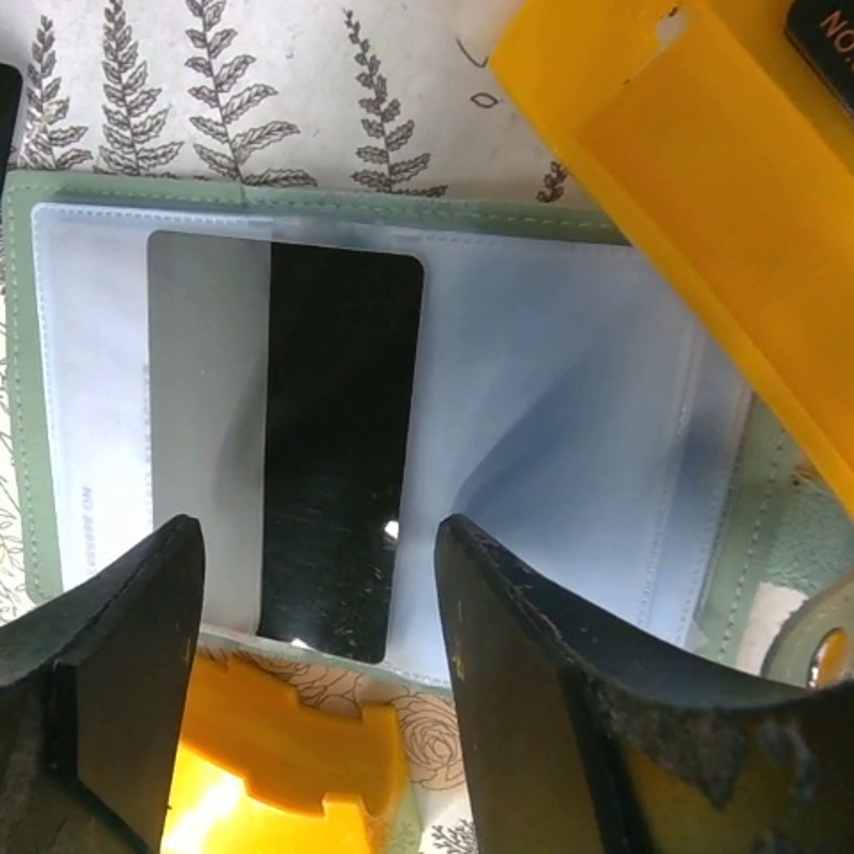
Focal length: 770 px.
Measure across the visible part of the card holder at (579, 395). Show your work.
Actual size ≈ 15.5 cm
Edge pixels: (12, 410), (733, 462)
Apparent size = √((733 - 12)² + (462 - 410)²) = 723 px
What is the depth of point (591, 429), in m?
0.139
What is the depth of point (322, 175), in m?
0.143
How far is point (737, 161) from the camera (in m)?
0.084
